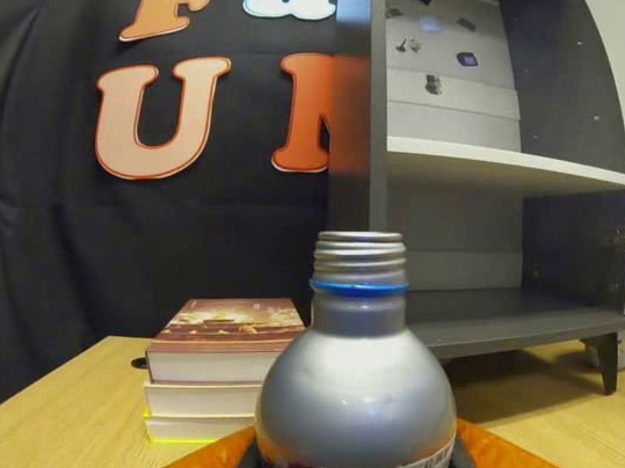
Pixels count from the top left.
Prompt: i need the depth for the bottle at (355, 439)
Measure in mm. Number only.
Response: 80

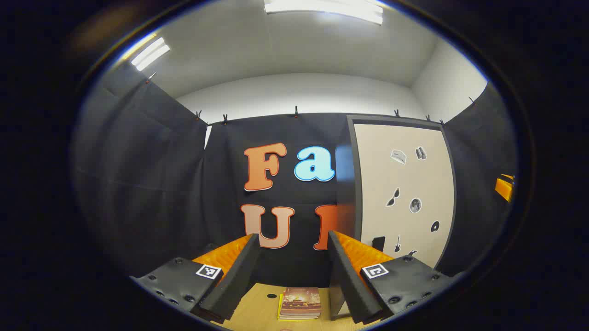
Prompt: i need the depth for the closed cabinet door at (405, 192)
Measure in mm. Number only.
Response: 310

